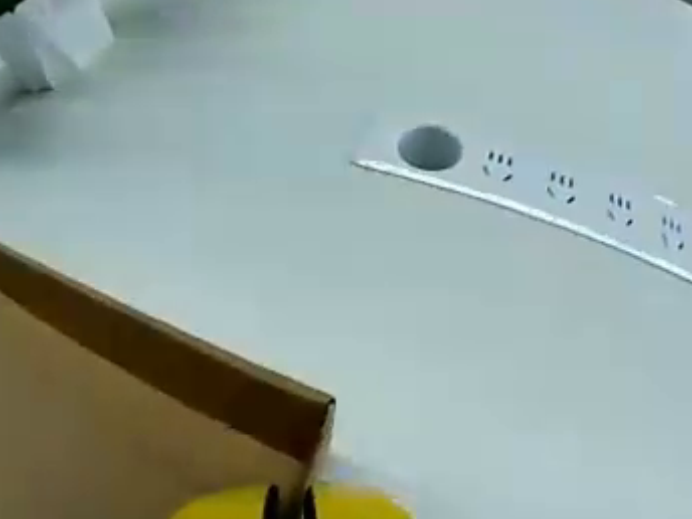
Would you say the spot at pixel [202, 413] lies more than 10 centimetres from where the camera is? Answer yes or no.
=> Yes.
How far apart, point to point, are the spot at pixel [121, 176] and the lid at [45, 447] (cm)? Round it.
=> 21 centimetres.
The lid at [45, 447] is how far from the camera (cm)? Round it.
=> 14 centimetres.
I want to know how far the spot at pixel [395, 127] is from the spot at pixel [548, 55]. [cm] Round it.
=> 18 centimetres.
